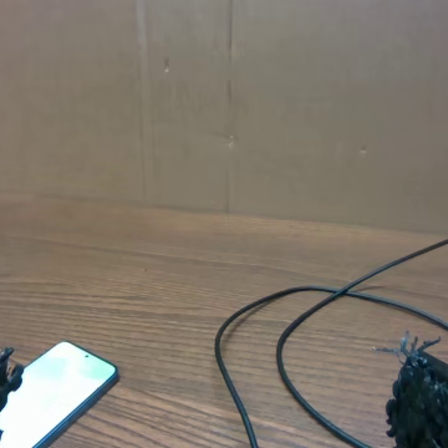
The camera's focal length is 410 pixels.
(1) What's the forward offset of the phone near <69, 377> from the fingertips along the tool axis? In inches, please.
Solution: 7.1
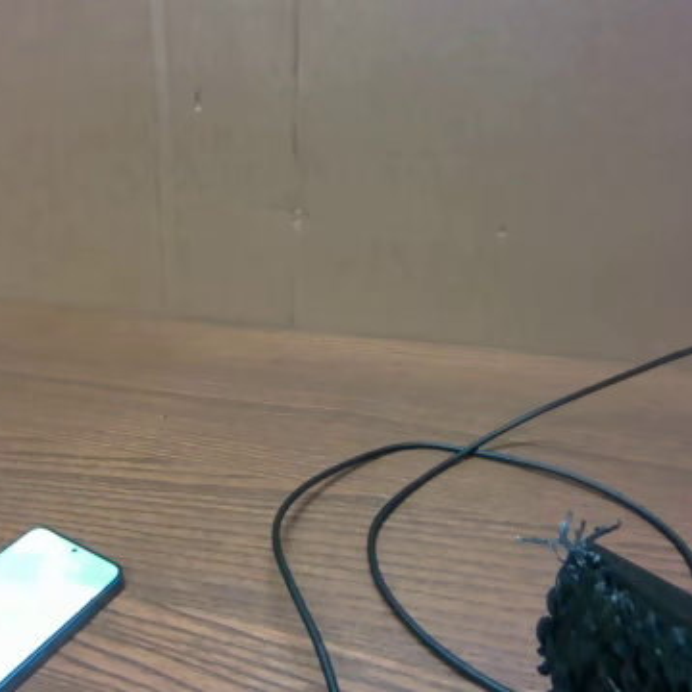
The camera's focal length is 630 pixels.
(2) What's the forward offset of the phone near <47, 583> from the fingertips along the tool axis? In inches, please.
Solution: 7.1
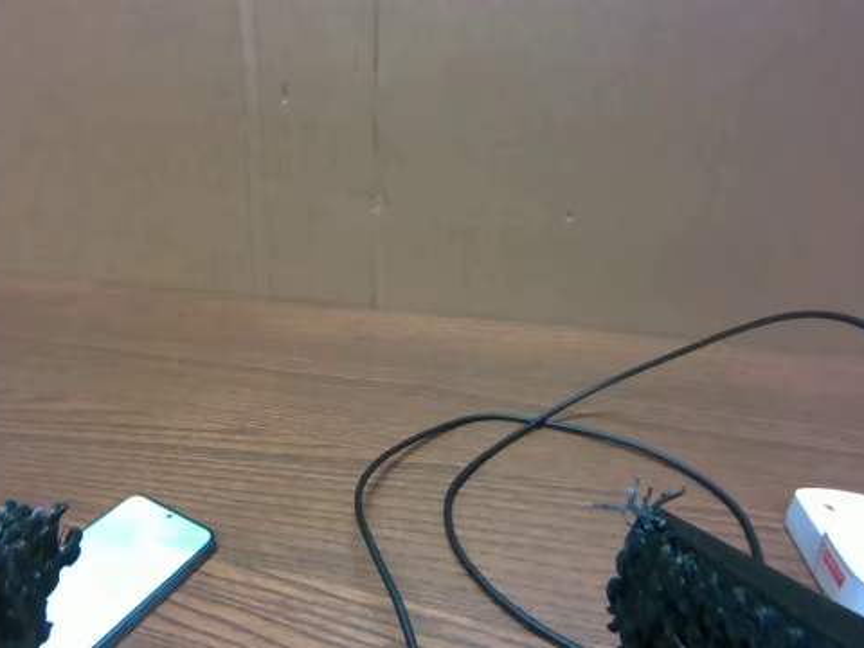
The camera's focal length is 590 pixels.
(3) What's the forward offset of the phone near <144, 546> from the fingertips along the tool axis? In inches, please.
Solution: 7.1
